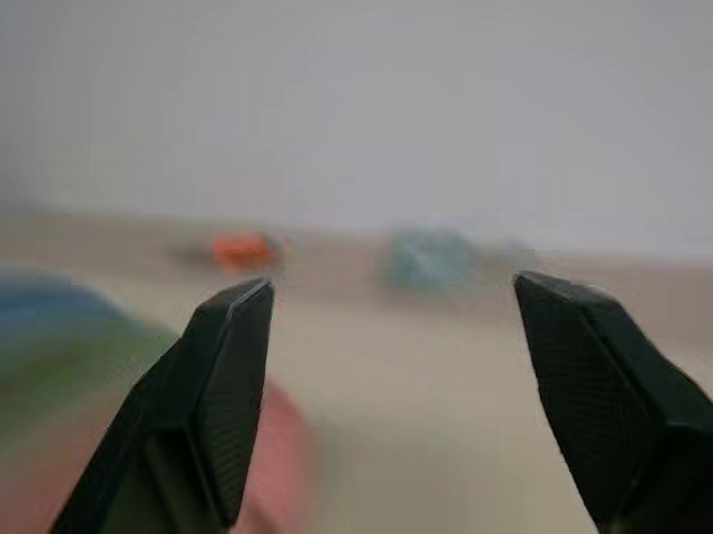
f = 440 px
Relative to the camera, the spot at (622, 389) sits at a depth of 6 centimeters.
The distance from the spot at (224, 345) to the spot at (612, 480) is 6 centimeters.
In the depth comparison of the spot at (164, 365) and the spot at (256, 294), the closer one is the spot at (164, 365).
